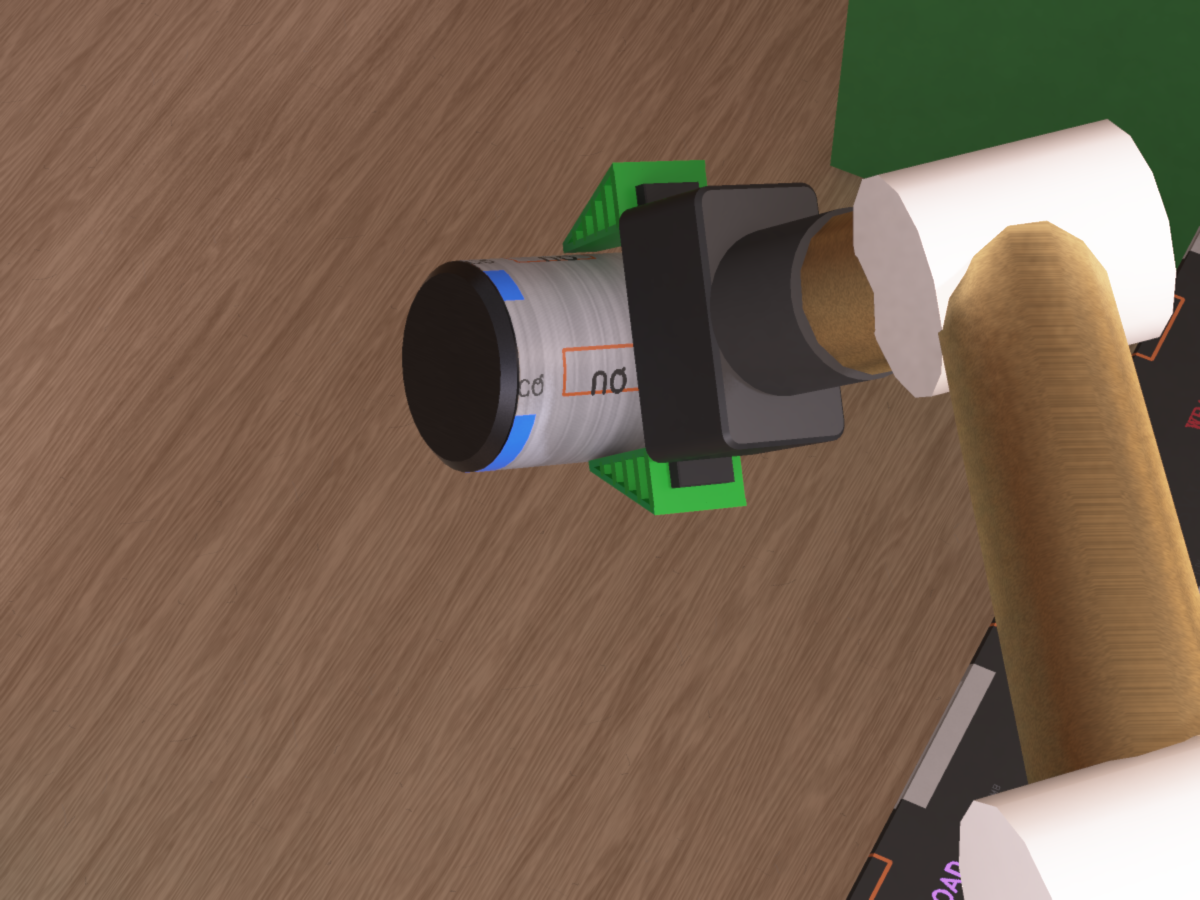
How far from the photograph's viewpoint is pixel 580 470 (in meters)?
2.67

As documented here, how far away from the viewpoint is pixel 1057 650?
0.79 m

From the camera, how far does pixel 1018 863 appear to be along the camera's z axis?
72.8 cm

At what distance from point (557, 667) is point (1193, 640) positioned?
5.807ft

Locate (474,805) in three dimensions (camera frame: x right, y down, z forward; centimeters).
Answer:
(-9.5, 26.8, 247.3)

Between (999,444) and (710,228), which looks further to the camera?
(710,228)

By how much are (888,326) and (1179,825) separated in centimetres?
29.1

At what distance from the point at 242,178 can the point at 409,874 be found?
0.72 m

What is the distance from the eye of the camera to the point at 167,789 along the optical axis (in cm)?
247.5

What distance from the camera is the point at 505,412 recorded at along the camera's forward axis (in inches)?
44.05

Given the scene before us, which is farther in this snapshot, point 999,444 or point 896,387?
point 896,387

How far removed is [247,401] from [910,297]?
179.1 cm

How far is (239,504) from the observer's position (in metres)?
2.64

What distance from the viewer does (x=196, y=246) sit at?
281.4 centimetres

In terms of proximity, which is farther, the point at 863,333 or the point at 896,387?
the point at 896,387

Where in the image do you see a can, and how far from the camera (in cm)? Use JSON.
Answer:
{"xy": [523, 362], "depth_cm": 111.6}

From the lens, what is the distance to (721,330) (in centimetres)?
105.6

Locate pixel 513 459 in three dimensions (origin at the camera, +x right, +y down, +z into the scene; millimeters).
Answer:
(-30, 3, 1138)
